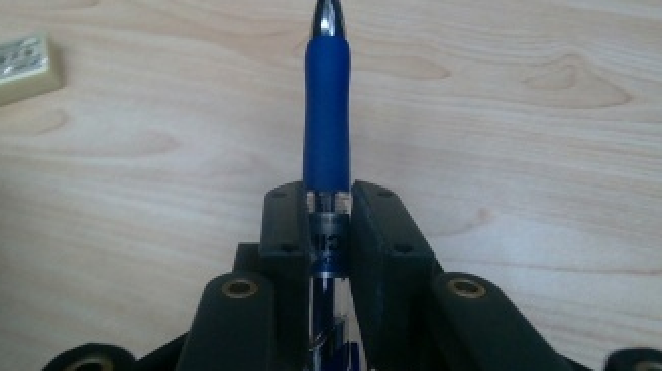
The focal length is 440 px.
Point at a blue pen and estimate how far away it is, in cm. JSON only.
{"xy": [321, 154], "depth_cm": 10.4}
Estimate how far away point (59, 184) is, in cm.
16.9
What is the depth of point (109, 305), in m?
0.149
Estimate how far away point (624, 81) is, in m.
0.169
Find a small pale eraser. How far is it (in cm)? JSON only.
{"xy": [15, 75], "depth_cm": 17.6}
